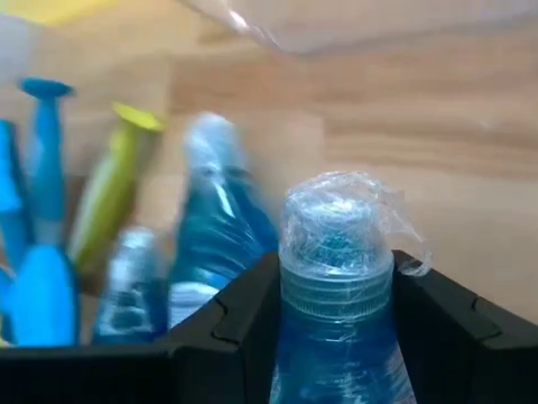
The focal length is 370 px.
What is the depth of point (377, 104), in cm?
17.2
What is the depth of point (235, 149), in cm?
20.5
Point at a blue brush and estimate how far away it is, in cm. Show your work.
Pixel: (46, 194)
Endpoints: (45, 80), (45, 242)
Size in the image = 242 - 80 = 162 px
True size: about 10.9 cm
Distance = focal length * true size / size in the image = 370 * 10.9 / 162 = 24.9 cm
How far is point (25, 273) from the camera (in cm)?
24.3
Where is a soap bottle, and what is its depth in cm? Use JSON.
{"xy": [225, 235], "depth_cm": 19.1}
